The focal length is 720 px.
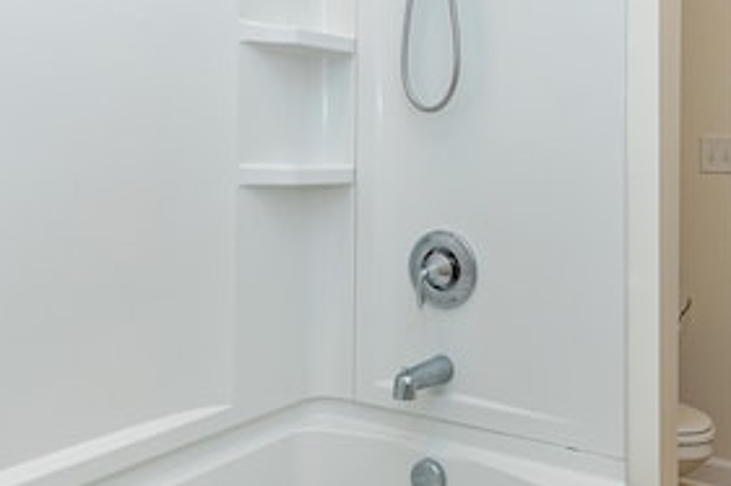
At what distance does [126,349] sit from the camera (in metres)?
1.39

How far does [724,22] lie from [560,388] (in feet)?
5.29

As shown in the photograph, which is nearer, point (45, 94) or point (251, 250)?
point (45, 94)

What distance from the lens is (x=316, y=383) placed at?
1775 millimetres

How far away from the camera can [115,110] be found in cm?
133

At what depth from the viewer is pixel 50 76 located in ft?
4.05

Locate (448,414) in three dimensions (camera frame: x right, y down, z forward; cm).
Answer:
(19, 36, 160)

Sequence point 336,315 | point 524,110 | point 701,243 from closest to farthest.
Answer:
point 524,110, point 336,315, point 701,243

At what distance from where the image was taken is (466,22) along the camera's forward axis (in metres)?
1.49

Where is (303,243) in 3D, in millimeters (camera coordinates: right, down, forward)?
(-143, -8, 1741)

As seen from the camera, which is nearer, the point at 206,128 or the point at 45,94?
the point at 45,94

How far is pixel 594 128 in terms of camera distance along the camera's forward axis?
1362 mm

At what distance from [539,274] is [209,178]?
70 centimetres

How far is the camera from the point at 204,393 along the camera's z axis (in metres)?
1.53

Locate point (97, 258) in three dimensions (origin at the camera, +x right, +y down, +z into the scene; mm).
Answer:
(-475, 21, 1336)

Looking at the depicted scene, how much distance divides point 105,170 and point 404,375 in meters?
0.71

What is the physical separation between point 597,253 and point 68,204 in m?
0.97

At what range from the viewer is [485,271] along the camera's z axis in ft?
5.03

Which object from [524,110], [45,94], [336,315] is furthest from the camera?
[336,315]

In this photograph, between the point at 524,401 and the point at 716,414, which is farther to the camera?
the point at 716,414

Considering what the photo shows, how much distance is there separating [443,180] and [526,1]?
42 cm

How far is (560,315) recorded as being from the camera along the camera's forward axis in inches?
56.8

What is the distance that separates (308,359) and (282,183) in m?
0.45
